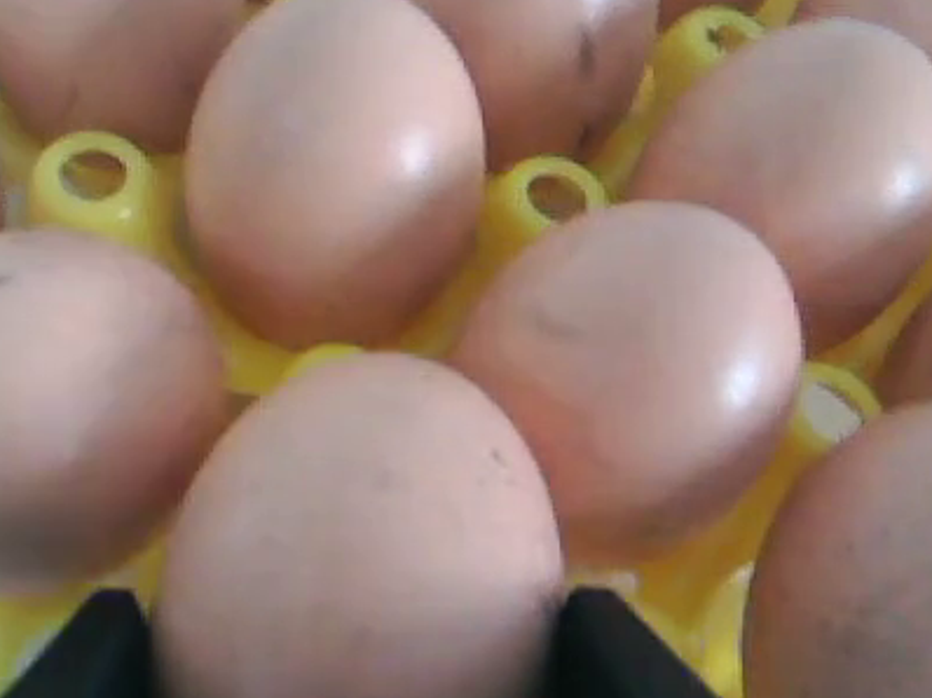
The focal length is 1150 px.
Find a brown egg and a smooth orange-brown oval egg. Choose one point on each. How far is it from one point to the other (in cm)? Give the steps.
Brown egg: pixel (359, 596), depth ≈ 9.8 cm
Smooth orange-brown oval egg: pixel (333, 162), depth ≈ 14.5 cm
Offset in the image plane ≈ 4.5 cm
Depth offset = 14.5 − 9.8 = 4.7 cm
Distance = √(offset in the image plane² + depth offset²) = √(4.5² + 4.7²) = 6.5 cm
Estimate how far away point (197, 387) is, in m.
0.137
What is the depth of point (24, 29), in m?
0.167
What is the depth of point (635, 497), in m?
0.134
